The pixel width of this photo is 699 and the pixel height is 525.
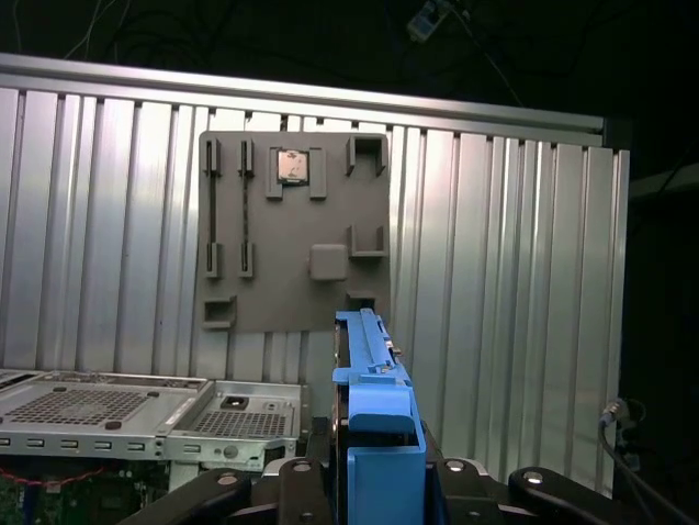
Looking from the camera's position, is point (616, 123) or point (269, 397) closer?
point (269, 397)

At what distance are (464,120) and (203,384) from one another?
41.5cm

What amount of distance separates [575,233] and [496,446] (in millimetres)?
269

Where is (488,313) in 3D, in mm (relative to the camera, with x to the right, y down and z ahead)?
(162, 60, 504)

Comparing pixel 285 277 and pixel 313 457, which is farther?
pixel 285 277

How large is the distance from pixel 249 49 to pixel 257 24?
83 millimetres

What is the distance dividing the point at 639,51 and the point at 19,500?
1.925 meters

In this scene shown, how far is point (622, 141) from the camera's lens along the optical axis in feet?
1.714

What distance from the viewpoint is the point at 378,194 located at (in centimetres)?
48.8

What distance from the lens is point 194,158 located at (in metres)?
0.478

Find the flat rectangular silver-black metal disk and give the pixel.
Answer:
(342, 404)

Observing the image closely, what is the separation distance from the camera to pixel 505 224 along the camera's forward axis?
0.511m

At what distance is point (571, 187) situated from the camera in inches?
20.49

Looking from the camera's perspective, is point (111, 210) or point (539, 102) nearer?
point (111, 210)

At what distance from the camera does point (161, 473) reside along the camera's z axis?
441 mm

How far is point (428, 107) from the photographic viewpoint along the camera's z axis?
19.87 inches

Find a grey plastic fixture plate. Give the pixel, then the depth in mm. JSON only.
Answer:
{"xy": [295, 219], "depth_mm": 477}

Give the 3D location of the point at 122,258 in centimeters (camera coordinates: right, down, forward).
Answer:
(-24.7, -0.4, 46.9)

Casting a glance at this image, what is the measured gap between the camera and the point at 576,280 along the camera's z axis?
0.516 m
